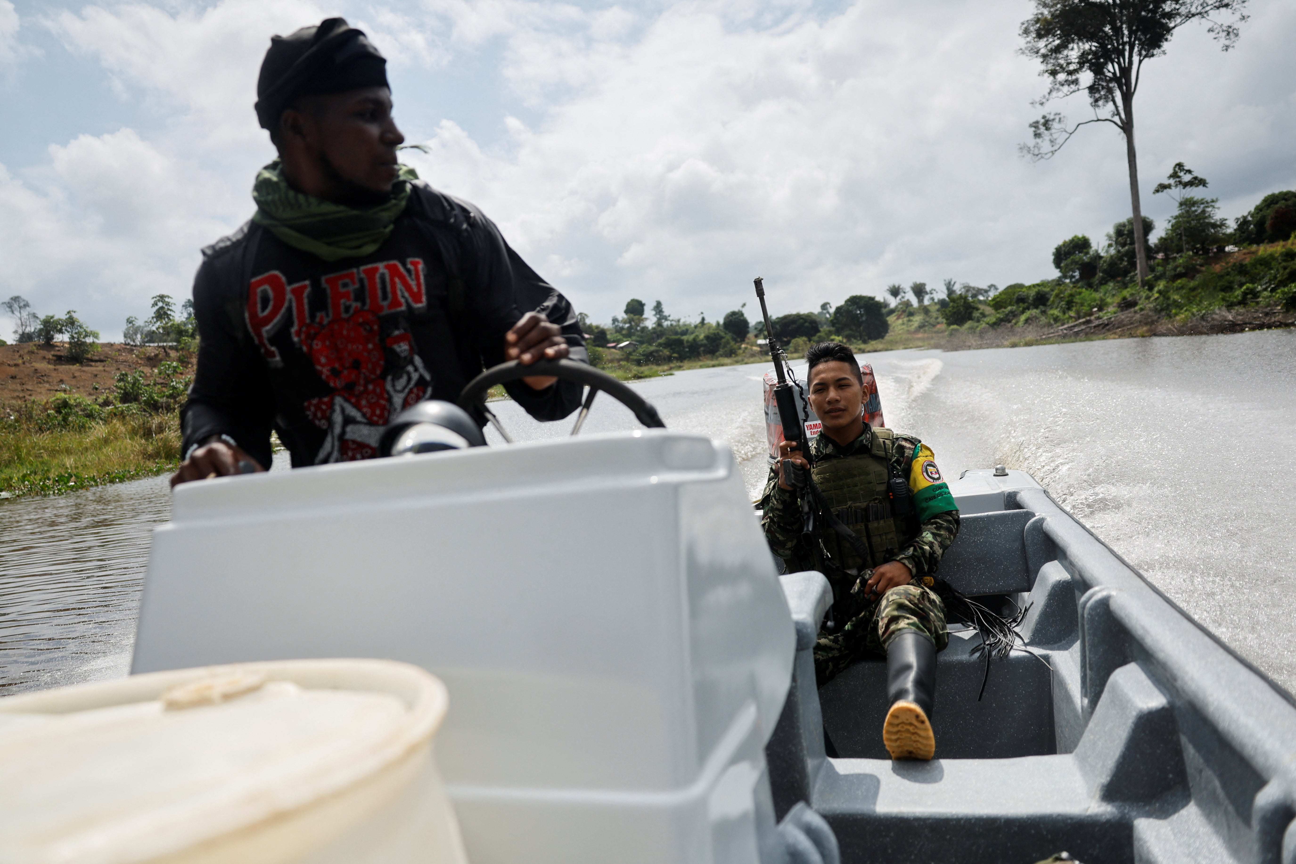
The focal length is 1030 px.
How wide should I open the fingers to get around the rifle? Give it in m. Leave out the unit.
0.07

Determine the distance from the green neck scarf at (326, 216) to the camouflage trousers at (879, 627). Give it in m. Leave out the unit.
1.73

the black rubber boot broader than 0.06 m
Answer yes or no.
Yes.

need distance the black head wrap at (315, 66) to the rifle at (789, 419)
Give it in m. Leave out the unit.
1.79

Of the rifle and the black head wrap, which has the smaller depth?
black head wrap

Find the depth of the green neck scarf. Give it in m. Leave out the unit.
1.83

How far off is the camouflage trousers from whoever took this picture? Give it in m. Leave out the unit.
2.71

